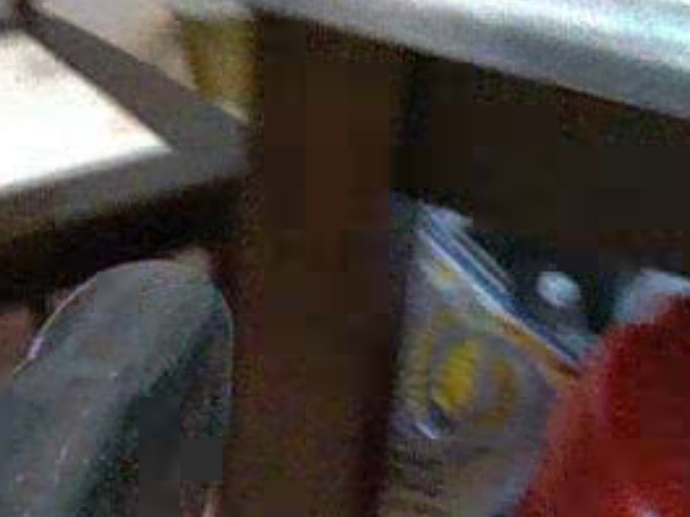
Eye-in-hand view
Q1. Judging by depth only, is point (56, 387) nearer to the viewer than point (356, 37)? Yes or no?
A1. Yes

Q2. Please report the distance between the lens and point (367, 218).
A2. Approximately 40.3 centimetres

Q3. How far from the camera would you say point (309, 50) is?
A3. Approximately 37.2 centimetres

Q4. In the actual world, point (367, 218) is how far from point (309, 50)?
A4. Approximately 6.8 centimetres

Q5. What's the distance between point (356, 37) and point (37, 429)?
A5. Approximately 30.1 centimetres

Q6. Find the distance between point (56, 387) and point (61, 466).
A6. Approximately 0.9 centimetres

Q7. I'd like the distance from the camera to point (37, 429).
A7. Approximately 7.3 centimetres

